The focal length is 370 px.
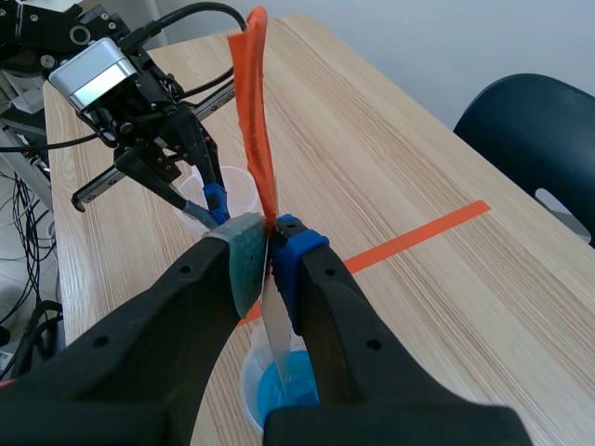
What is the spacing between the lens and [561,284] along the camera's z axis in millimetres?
410

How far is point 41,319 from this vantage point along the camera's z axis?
42.03 inches

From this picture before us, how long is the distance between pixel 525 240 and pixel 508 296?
8.9 centimetres

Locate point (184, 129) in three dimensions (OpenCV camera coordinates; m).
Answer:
(-0.087, -0.067, 0.267)

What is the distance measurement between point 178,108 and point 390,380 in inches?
10.25

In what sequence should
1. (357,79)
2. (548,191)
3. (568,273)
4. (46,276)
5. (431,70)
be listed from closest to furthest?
(568,273)
(548,191)
(357,79)
(431,70)
(46,276)

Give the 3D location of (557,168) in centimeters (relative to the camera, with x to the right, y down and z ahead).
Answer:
(36.8, -7.6, 52.1)

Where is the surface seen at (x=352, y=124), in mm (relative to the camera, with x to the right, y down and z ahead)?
(81, -160, 600)

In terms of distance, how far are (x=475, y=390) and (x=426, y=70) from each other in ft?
2.61

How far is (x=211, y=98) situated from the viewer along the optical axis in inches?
11.63

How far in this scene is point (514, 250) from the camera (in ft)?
1.44

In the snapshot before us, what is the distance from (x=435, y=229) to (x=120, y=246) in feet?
1.33

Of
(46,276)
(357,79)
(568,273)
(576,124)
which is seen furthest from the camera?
(46,276)

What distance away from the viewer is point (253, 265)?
0.377 feet

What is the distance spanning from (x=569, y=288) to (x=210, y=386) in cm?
40.6

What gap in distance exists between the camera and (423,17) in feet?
2.73

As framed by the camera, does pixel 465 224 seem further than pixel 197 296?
Yes

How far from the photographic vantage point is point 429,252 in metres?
0.44

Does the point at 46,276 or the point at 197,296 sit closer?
the point at 197,296

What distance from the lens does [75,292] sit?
0.43 m

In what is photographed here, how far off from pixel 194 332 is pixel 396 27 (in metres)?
0.98

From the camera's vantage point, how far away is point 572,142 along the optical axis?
0.50 meters

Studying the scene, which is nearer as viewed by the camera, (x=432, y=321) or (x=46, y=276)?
(x=432, y=321)
